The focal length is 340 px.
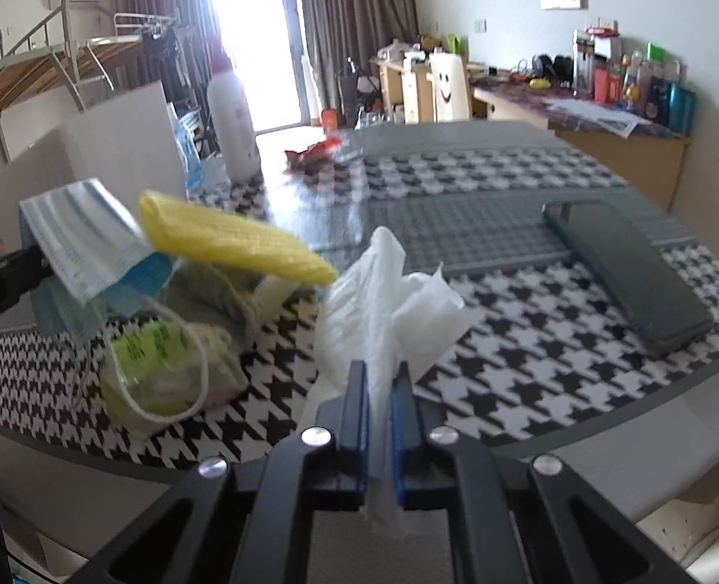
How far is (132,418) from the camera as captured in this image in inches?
5.28

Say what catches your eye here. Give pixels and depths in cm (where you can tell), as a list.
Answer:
- yellow sponge cloth [227, 238]: 14.1 cm
- crumpled white tissue [389, 288]: 12.8 cm
- dark phone [631, 271]: 18.0 cm
- houndstooth table [543, 326]: 17.6 cm
- green packet [156, 359]: 14.2 cm
- masks [82, 233]

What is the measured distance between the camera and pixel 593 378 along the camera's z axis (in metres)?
0.143

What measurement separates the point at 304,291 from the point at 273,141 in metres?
3.497

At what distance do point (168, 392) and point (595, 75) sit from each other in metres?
1.271

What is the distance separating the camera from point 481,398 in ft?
0.493

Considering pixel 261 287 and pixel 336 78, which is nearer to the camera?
pixel 261 287

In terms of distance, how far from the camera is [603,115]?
1.914 feet

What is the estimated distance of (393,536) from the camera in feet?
0.297

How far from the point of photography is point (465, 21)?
176.3 cm

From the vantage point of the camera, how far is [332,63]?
3000mm

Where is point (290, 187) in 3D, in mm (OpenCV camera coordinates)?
(-79, -118, 367)

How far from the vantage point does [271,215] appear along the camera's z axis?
1.044 ft

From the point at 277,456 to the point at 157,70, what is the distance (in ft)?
14.246

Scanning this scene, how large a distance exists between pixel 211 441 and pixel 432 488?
0.128 meters

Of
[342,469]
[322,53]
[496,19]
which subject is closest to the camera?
[342,469]

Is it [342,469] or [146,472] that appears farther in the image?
[146,472]

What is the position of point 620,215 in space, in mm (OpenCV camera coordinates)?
(231, -67, 230)
